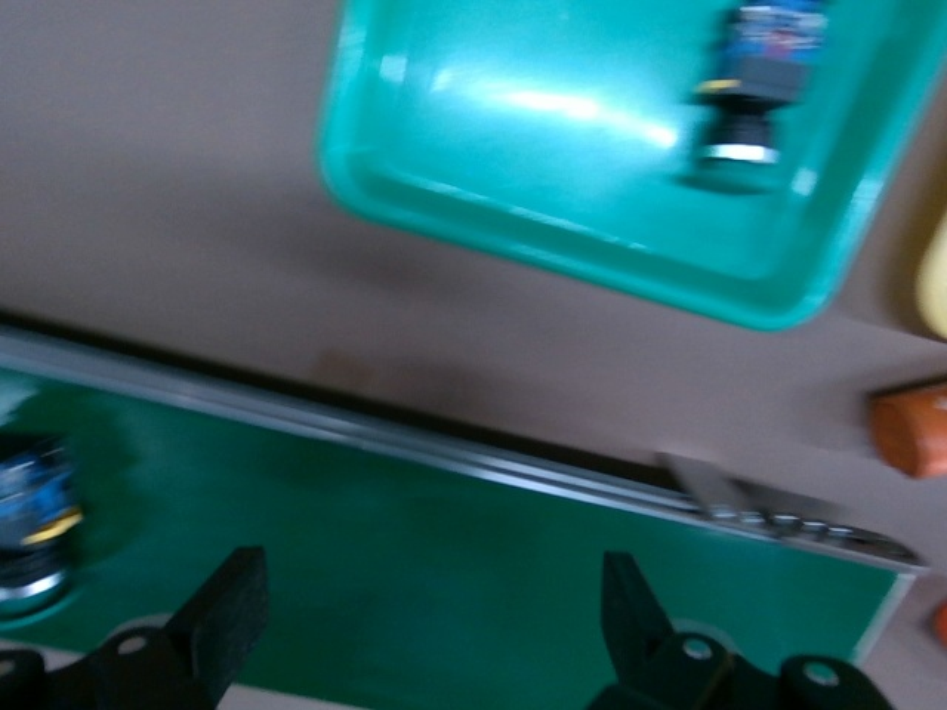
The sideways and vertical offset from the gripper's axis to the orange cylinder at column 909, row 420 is 23.8cm right and 1.1cm up.
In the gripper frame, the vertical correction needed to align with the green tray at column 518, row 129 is 15.6cm up.
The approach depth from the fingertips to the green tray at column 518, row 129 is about 13.0cm.
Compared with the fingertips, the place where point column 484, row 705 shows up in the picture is lower.
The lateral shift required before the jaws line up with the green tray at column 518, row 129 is 3.2cm right.
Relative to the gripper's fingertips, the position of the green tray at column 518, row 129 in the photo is higher.
